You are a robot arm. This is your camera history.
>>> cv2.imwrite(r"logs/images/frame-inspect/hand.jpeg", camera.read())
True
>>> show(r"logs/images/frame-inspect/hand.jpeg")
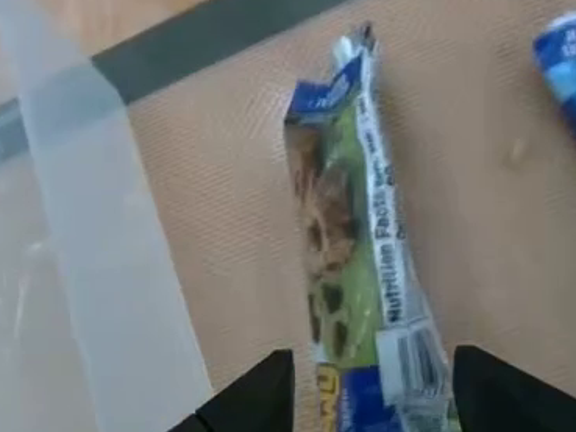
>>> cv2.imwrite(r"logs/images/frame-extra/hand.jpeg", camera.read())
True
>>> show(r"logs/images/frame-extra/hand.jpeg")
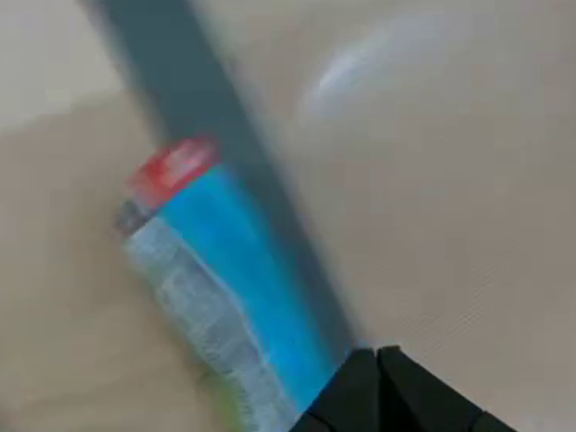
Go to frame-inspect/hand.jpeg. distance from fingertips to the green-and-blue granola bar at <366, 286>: 2 centimeters.
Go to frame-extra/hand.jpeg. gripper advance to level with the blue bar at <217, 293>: 2 centimeters.
